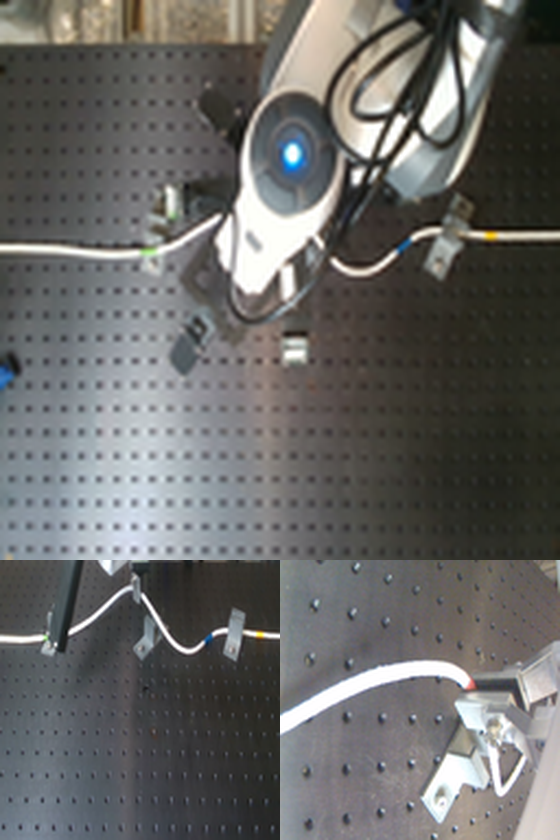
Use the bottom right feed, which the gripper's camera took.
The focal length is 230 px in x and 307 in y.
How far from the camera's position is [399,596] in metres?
0.159

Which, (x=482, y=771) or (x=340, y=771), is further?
(x=482, y=771)

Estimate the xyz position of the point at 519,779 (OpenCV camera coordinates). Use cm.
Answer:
(12.6, 7.5, 26.1)

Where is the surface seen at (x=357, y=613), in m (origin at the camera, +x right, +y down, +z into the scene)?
(-0.039, -0.041, 0.140)

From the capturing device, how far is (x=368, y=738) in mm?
144

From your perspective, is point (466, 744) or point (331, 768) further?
point (466, 744)

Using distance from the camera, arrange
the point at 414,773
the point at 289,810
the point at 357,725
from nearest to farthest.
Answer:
1. the point at 289,810
2. the point at 357,725
3. the point at 414,773

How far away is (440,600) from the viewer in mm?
184

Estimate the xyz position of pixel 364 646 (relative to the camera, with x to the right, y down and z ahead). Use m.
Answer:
(-0.035, -0.026, 0.143)

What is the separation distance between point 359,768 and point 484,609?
16.6cm

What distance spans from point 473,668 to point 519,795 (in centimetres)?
14.7

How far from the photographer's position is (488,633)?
22.2cm

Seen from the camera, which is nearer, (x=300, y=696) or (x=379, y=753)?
(x=300, y=696)

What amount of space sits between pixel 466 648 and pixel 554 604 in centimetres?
26.8

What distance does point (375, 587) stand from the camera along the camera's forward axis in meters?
0.148

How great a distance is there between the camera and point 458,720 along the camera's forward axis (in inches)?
7.61

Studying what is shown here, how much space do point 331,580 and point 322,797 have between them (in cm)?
10.0

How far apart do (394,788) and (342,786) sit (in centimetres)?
3.9

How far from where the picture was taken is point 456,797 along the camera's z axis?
0.634 feet

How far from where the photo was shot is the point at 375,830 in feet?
0.477

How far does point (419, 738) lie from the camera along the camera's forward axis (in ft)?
0.552

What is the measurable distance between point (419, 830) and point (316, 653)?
0.399ft

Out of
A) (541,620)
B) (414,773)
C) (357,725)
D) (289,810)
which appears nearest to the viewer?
(289,810)
